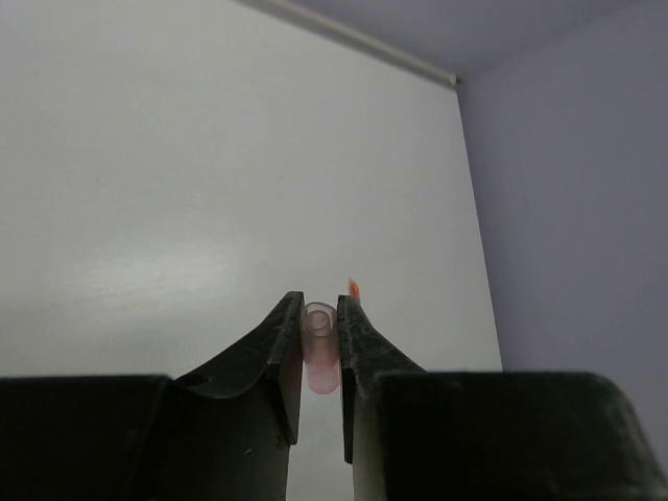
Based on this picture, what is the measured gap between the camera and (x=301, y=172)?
47.0cm

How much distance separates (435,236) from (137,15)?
48.1 cm

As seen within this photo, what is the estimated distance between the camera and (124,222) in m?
0.328

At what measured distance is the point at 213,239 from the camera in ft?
1.253

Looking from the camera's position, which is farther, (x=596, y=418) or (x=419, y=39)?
(x=419, y=39)

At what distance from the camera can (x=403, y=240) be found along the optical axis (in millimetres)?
589

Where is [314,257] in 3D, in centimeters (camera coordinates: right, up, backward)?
(-2.5, -0.1, -46.7)

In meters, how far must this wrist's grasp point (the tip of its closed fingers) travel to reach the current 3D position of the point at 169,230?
0.250

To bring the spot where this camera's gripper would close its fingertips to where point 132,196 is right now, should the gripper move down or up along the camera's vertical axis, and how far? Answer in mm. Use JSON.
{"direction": "up", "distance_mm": 65}

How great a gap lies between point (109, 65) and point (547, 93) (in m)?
0.680

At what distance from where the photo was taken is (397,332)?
551mm

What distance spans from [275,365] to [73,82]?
1.120ft

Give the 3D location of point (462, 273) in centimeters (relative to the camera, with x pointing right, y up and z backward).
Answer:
(21.4, -3.0, -69.5)

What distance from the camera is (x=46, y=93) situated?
0.990 feet

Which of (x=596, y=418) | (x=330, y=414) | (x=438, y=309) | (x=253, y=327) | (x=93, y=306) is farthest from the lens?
(x=438, y=309)

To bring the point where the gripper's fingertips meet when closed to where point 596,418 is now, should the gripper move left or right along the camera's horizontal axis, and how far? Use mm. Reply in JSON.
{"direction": "right", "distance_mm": 26}

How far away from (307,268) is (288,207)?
71mm

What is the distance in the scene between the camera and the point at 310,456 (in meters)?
0.425

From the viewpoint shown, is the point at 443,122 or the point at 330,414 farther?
the point at 443,122

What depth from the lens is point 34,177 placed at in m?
0.289

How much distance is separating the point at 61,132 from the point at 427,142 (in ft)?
1.715

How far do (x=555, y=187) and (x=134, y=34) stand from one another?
665mm

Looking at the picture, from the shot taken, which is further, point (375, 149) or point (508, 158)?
point (508, 158)

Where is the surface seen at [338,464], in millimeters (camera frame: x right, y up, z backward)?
(2, -231, -449)

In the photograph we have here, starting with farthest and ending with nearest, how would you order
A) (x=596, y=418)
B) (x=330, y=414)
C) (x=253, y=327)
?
(x=330, y=414), (x=253, y=327), (x=596, y=418)

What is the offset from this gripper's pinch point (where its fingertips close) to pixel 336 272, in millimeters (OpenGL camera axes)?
(5, -3, -338)

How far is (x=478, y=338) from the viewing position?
2.307 feet
